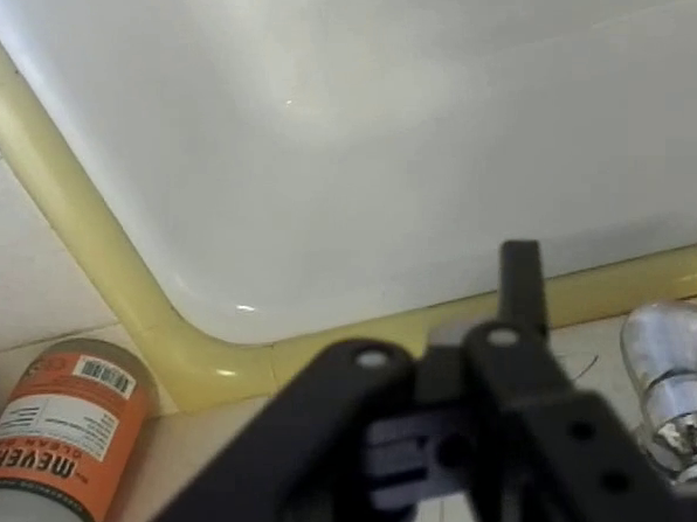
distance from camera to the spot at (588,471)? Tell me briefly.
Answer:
Looking through the camera, the spot at (588,471) is about 0.088 metres away.
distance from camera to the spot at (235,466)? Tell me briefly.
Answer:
Looking through the camera, the spot at (235,466) is about 0.101 metres away.
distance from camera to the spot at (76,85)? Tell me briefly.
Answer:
Looking through the camera, the spot at (76,85) is about 0.442 metres away.
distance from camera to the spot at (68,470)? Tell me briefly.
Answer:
Looking through the camera, the spot at (68,470) is about 0.438 metres away.
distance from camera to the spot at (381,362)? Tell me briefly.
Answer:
Looking through the camera, the spot at (381,362) is about 0.118 metres away.
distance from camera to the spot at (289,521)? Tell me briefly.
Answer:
Looking through the camera, the spot at (289,521) is about 0.093 metres away.
